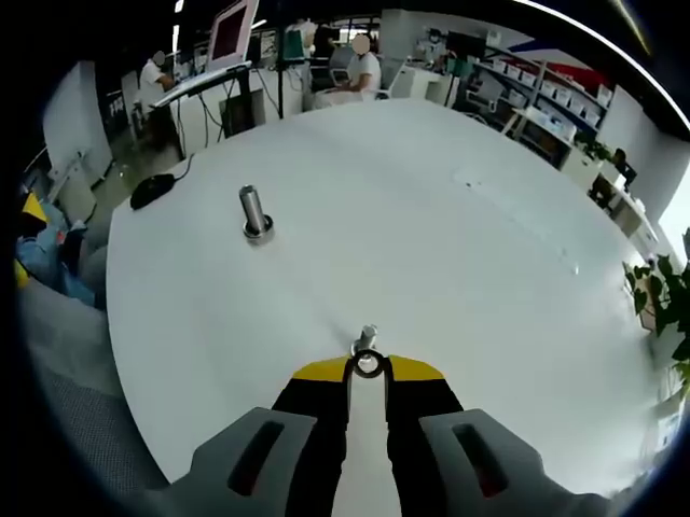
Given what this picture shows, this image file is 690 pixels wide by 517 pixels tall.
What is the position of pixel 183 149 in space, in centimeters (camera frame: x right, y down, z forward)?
(-142.5, -87.3, 127.3)

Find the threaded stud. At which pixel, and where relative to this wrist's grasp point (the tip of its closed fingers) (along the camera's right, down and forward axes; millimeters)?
(367, 337), offset (-7, -6, 7)

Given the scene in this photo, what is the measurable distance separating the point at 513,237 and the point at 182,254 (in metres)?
0.47

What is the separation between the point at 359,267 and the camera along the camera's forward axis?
23.6 cm

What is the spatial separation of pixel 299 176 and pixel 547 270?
41.2 cm

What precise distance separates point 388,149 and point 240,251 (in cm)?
33.6

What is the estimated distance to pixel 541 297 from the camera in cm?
23.0

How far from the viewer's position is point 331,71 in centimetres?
205.6

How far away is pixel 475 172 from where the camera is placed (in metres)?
0.40

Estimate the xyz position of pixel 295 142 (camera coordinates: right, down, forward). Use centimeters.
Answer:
(-13.1, -23.3, 41.0)

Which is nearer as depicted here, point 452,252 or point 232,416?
point 232,416

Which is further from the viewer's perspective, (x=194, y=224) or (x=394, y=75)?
(x=394, y=75)

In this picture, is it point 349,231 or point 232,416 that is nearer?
point 232,416

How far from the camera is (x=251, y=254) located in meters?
0.23

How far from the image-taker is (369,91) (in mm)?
1762

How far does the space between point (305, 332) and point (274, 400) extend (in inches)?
2.65

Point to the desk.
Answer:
(453, 248)

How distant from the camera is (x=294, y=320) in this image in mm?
194

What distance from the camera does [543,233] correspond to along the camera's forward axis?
0.32 m
